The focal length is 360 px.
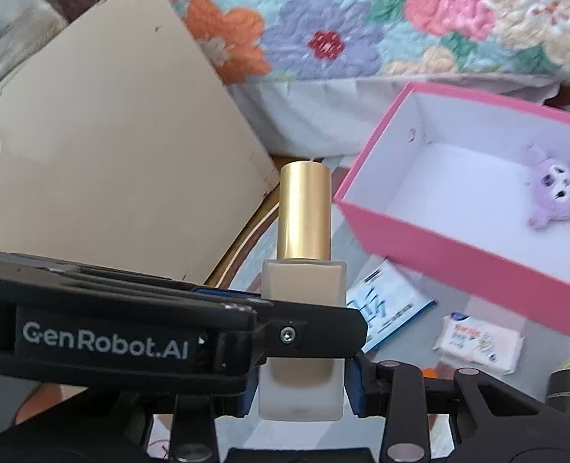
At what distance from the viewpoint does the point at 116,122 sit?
0.359 metres

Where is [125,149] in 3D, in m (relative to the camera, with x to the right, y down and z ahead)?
(-0.182, -0.098, 0.378)

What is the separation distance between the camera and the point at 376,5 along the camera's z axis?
388 millimetres

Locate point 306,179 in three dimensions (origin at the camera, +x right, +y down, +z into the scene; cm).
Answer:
(0.9, -2.1, 14.3)

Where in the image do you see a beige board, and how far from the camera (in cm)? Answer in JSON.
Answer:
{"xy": [119, 164], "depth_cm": 37.7}

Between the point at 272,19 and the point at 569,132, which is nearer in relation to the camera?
the point at 569,132

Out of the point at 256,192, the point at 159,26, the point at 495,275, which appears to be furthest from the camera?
the point at 256,192

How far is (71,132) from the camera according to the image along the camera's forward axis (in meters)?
0.323

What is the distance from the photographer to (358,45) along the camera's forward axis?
1.418 feet

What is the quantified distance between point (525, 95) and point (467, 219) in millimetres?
192

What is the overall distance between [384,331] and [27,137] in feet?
1.382

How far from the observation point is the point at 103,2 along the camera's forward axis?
11.76 inches

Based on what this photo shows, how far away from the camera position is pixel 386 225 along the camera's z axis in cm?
33.8

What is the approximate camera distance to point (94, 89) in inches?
12.88

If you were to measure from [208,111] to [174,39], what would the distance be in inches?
4.29

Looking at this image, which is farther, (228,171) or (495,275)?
(228,171)

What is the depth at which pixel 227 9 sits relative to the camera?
41.2cm

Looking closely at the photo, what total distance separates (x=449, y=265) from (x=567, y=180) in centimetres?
19.0
